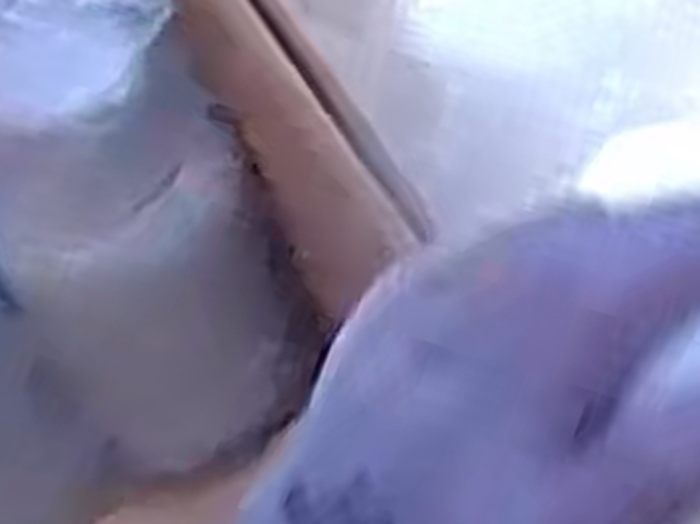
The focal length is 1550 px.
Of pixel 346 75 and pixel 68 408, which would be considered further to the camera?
pixel 68 408

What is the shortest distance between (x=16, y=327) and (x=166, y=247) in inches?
3.13

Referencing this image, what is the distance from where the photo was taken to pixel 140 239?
2.468 ft

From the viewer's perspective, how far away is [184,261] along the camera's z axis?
30.82 inches

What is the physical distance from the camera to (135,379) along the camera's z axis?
836 millimetres

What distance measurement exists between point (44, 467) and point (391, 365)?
0.590 meters

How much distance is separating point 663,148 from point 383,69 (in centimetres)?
14.4

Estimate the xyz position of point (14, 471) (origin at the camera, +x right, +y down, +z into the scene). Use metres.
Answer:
(-0.175, 0.112, 0.852)

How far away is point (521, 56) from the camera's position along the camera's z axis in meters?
0.666

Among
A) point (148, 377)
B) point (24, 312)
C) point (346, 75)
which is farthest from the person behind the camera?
point (148, 377)

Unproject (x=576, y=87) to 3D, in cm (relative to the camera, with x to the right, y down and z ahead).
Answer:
(9.5, -7.3, 64.9)

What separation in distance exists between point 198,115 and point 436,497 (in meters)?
0.488

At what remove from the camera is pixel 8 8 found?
2.336ft

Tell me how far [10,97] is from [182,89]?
0.243 ft

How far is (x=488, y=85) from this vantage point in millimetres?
657

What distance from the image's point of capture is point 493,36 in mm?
674

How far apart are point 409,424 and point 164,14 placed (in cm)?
45.2

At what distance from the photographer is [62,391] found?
819 mm

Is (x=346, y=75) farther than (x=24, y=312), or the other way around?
(x=24, y=312)

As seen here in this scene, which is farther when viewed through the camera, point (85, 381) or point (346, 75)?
point (85, 381)

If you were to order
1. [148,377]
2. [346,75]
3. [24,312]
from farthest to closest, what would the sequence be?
[148,377] > [24,312] > [346,75]

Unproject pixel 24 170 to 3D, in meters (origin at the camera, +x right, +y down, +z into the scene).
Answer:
(-0.142, -0.040, 0.724)

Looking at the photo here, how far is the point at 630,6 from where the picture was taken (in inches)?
26.29
